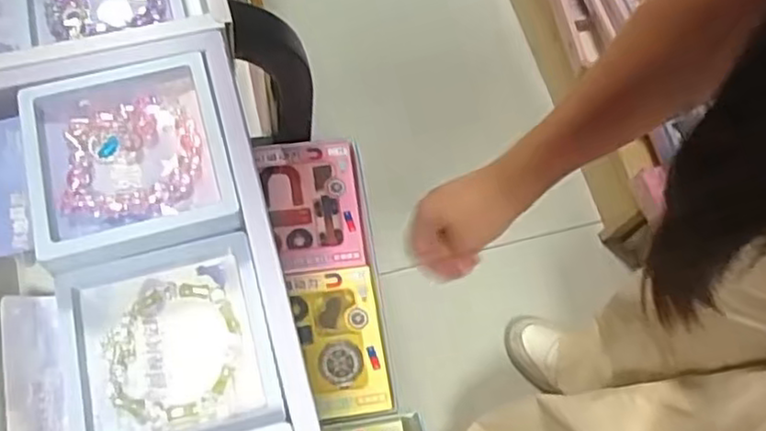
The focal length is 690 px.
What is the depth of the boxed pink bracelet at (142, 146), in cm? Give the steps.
Endpoints: (27, 183), (224, 139)
Physical size ≈ 9.7 cm
Apparent size = √((224 − 27)² + (183 − 139)²) = 202 px
Distance = focal length × physical size ÷ apparent size = 690 × 9.7 ÷ 202 = 33.1 cm
